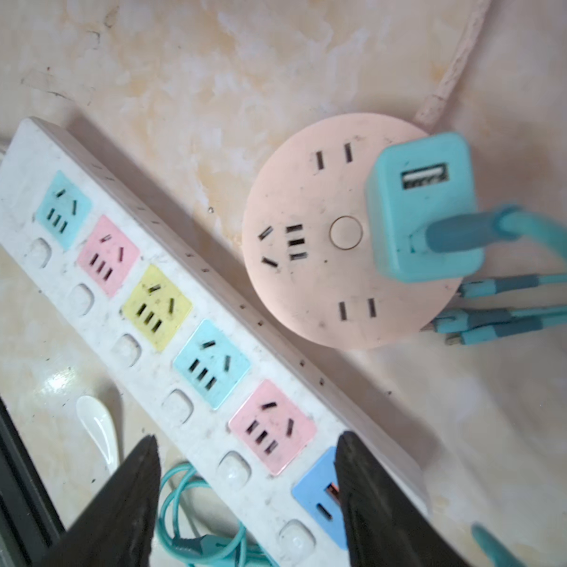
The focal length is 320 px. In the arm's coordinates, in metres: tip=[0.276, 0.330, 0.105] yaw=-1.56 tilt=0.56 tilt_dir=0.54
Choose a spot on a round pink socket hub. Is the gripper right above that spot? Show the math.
Round pink socket hub: pixel (321, 286)
Spot straight below the gripper: (282, 381)
Gap right in the picture ≈ 0.018 m
Gap up in the picture ≈ 0.044 m
Picture right, in the arm's axes = (cos(yaw), sin(yaw)) = (cos(-1.56), sin(-1.56)) = (0.011, -1.000)
Picture up, in the arm's axes = (-sin(yaw), cos(yaw)) = (1.000, 0.011)
Move = gap right × picture right + gap up × picture up = 0.018 × (0.011, -1.000) + 0.044 × (1.000, 0.011) = (0.044, -0.018) m
Goal = tip + move = (0.276, 0.330) + (0.044, -0.018) = (0.320, 0.312) m
Distance to move = √(0.044² + (-0.018)²) = 0.048 m
Lined up (within 0.02 m)? 0.048 ≥ 0.02, so no
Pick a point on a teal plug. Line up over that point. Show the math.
Teal plug: pixel (422, 176)
Spot straight below the gripper: (282, 381)
Gap right in the picture ≈ 0.052 m
Gap up in the picture ≈ 0.076 m
Picture right, in the arm's axes = (cos(yaw), sin(yaw)) = (cos(-1.56), sin(-1.56)) = (0.011, -1.000)
Picture up, in the arm's axes = (-sin(yaw), cos(yaw)) = (1.000, 0.011)
Move = gap right × picture right + gap up × picture up = 0.052 × (0.011, -1.000) + 0.076 × (1.000, 0.011) = (0.077, -0.051) m
Goal = tip + move = (0.276, 0.330) + (0.077, -0.051) = (0.353, 0.279) m
Distance to move = √(0.077² + (-0.051)²) = 0.092 m
Already lined up (within 0.02 m)? 0.092 ≥ 0.02, so no
